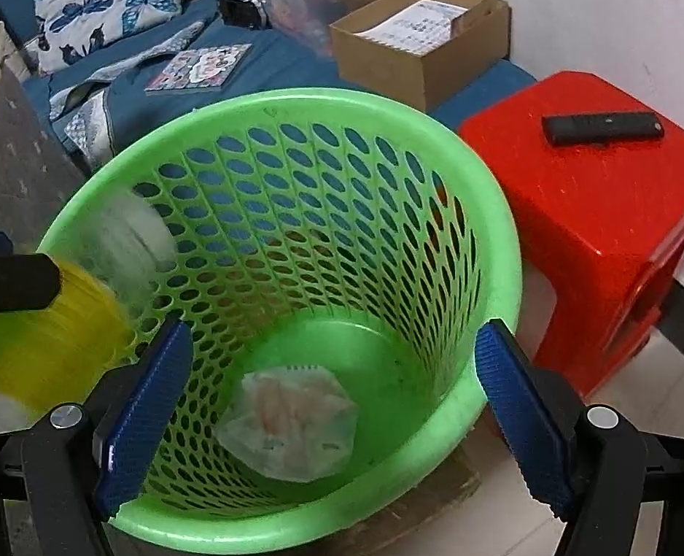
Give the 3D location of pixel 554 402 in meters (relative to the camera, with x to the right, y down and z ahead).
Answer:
(0.044, 0.027, 0.084)

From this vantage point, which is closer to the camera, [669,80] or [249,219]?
[249,219]

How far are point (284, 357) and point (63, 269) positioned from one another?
0.29 metres

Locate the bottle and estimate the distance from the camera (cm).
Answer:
[60, 327], 14.0 cm

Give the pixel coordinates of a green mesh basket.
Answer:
[498, 240]

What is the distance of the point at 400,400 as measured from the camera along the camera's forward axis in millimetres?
382

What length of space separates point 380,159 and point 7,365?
23.5cm

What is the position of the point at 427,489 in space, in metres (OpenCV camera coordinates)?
(0.071, 0.179, 0.343)

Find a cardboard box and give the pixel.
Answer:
(421, 43)

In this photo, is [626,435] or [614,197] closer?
[626,435]

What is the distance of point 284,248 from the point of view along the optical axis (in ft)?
1.24

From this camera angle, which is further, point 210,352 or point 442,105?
point 442,105

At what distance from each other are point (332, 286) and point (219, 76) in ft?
2.06

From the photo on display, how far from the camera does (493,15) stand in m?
0.63

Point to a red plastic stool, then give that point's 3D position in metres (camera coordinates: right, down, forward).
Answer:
(600, 203), at (0.263, -0.066, 0.399)

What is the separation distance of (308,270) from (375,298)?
0.07 meters

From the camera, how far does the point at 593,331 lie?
1.438ft

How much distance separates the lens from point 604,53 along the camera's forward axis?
0.54 m

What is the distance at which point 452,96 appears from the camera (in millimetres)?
666

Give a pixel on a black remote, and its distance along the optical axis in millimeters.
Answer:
[600, 127], 430 millimeters

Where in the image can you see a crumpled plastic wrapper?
(290, 426)

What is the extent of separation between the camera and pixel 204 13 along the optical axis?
1.11m

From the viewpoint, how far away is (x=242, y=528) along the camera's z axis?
13.7 cm
